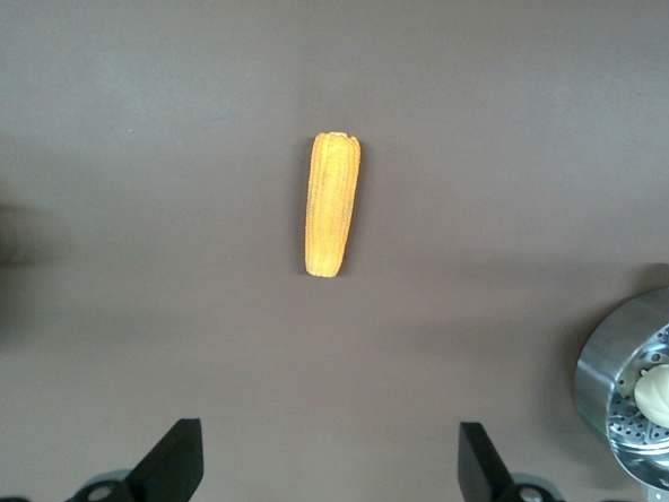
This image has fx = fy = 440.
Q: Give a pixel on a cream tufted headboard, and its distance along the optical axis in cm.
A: not visible
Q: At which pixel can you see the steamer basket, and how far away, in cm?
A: (x=604, y=373), 49.5cm
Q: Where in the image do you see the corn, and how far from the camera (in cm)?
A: (x=331, y=204), 45.5cm
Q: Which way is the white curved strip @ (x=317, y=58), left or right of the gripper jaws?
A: not found
